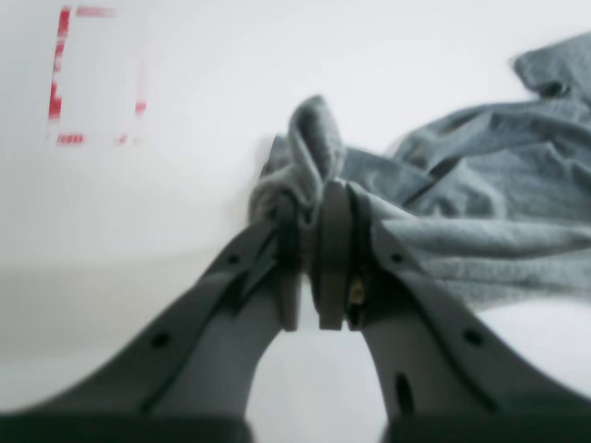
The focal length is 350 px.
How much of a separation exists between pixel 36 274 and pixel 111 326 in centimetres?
7.9

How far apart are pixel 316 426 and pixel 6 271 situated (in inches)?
10.92

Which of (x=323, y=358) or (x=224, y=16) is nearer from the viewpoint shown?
(x=323, y=358)

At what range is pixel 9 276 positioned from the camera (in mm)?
292

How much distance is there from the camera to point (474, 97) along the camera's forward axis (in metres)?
0.37

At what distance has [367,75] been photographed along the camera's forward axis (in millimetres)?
377

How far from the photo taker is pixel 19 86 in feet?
1.16

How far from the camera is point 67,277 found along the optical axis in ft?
0.96

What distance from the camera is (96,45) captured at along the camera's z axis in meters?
0.37

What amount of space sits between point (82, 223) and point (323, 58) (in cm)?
29.0

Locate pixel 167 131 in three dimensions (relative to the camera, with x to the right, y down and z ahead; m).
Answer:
(-0.123, -0.087, 0.345)

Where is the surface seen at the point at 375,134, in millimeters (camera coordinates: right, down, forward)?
(82, -90, 350)

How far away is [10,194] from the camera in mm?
317

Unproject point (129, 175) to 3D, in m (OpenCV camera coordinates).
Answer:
(-0.151, -0.042, 0.328)

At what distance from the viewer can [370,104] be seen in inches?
14.29

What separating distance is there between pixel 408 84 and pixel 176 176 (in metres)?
0.26

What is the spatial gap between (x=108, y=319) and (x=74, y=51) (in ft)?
0.91

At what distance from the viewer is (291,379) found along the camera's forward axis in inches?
10.68

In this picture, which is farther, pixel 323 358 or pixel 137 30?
pixel 137 30

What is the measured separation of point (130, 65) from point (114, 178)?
12.8cm

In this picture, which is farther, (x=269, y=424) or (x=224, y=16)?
(x=224, y=16)
